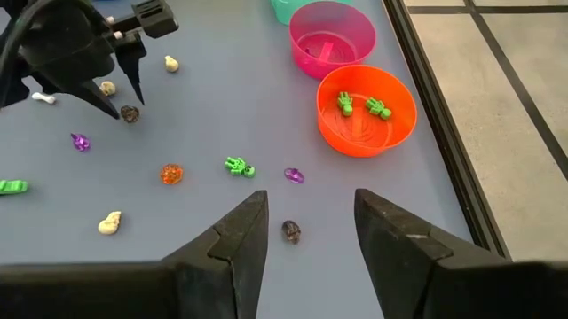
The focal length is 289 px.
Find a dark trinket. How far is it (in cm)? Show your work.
Position in the image: (290, 232)
Edges: (291, 220), (291, 243)
Apparent size = 243 − 220 = 23 px
Real size ≈ 2.3 cm
Distance = focal length × real size / apparent size = 289 × 2.3 / 23 = 28.9 cm
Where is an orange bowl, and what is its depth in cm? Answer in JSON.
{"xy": [399, 125], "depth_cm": 35.6}
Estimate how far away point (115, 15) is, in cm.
42.6
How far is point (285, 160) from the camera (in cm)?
34.3
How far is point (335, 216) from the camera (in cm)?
31.9
